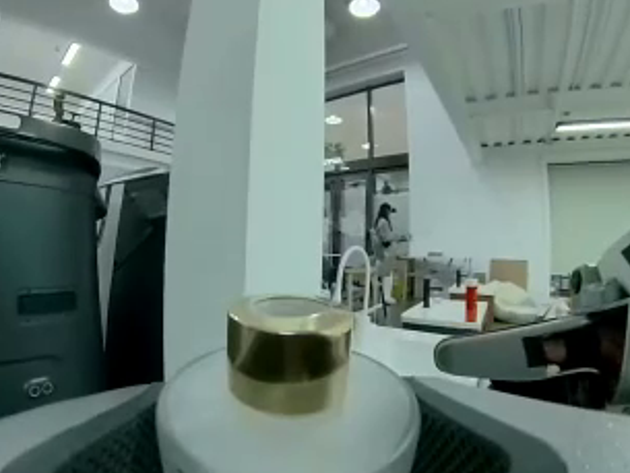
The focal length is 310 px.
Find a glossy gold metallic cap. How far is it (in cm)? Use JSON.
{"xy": [288, 348], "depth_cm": 7.8}
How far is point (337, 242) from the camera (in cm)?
674.2
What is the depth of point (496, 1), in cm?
154.3
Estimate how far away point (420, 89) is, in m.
5.307
